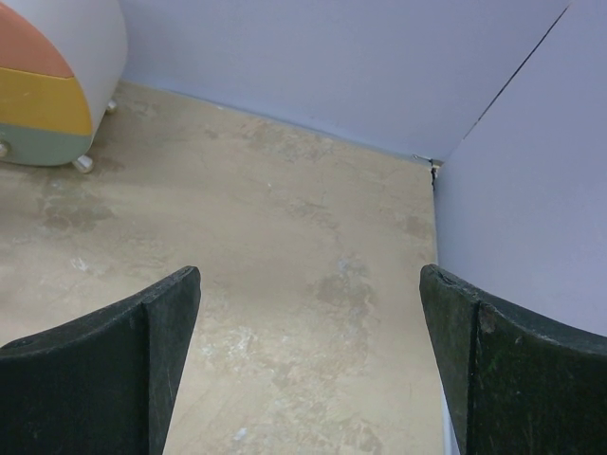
What's the depth to pixel (504, 407)? Measure in inches. Just the number. -> 3.4
Who's closer to the camera, pixel (237, 19) or pixel (449, 384)? -> pixel (449, 384)
Depth difference? pixel (300, 231) vs. pixel (196, 355). Measure in inches. Just the number. -> 4.9
Not the pixel distance, the real one: how far is pixel (196, 355) from pixel (449, 384)? Measure in inches. Just the number. -> 15.0
Need depth of pixel (428, 359) from the camera. Measure in inches. Just the number. -> 19.9
